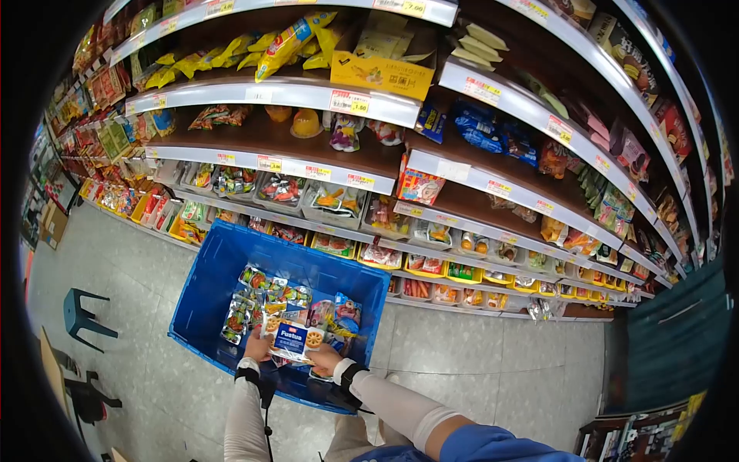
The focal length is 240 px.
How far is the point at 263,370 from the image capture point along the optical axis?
60.3cm

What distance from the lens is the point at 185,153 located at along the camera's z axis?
48.9cm

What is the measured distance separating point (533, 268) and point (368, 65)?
0.88 metres

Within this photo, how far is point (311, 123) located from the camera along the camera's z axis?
55.3 centimetres

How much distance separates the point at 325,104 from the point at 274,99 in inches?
4.20

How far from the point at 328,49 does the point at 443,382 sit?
1.55 m

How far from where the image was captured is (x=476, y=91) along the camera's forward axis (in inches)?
11.94

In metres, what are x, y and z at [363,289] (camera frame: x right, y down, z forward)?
(-0.054, 0.170, 0.773)

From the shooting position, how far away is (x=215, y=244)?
0.65 metres

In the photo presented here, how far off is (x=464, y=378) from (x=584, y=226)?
3.741 ft

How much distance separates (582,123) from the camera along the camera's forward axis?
35.5 cm

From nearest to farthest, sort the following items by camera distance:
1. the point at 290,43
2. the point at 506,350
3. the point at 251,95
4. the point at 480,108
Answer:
the point at 290,43
the point at 251,95
the point at 480,108
the point at 506,350

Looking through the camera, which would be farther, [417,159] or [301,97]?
[417,159]

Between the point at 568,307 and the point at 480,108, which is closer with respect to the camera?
the point at 480,108

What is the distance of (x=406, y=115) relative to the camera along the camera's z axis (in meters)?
0.38

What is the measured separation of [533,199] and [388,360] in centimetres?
110.0

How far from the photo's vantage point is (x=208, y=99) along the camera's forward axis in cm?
35.0

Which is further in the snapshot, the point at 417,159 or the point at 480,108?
the point at 480,108

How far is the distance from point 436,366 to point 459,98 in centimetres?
132.8

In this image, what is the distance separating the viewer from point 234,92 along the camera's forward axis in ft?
1.14

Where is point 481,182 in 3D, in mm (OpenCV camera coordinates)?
(225, -124, 482)

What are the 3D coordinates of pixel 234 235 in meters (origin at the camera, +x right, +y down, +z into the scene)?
(-0.529, -0.012, 0.740)

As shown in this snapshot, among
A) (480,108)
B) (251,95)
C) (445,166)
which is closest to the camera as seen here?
(251,95)
